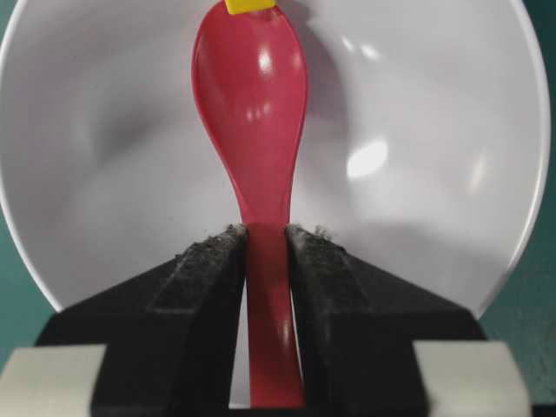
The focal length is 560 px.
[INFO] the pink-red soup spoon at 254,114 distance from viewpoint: 17 centimetres
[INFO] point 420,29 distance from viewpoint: 17 centimetres
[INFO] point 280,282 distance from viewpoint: 16 centimetres
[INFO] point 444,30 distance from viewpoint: 17 centimetres
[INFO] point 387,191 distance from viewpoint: 20 centimetres
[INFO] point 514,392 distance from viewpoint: 7 centimetres
